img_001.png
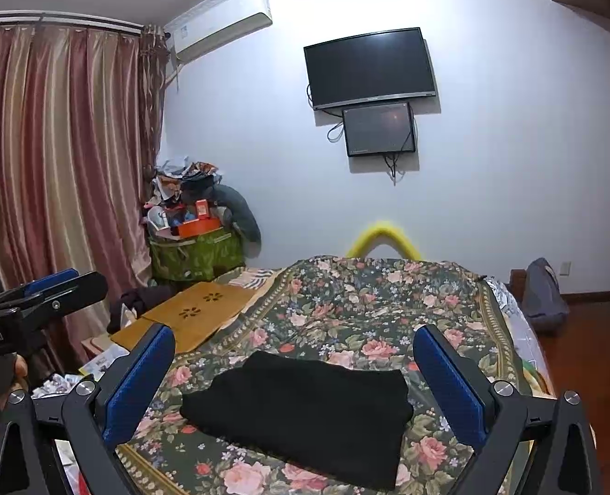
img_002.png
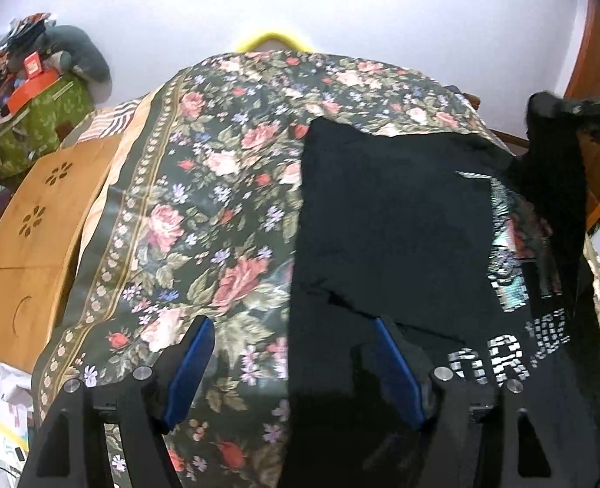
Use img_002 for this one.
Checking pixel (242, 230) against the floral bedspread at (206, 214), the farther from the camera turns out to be the floral bedspread at (206, 214).
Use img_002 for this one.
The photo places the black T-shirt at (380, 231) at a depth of 0.18 metres.
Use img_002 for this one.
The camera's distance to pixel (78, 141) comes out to 0.49 metres.
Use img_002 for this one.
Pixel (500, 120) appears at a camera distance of 1.40 metres.
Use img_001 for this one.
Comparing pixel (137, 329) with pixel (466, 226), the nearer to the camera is pixel (137, 329).
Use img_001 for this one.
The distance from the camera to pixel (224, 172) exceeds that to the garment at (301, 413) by 1.69 metres.
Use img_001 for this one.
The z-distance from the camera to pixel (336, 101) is 1.50 metres.
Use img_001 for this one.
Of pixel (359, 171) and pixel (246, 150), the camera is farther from pixel (246, 150).
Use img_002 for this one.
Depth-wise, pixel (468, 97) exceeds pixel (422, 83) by 0.20 metres.
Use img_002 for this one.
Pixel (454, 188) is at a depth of 0.20 metres.
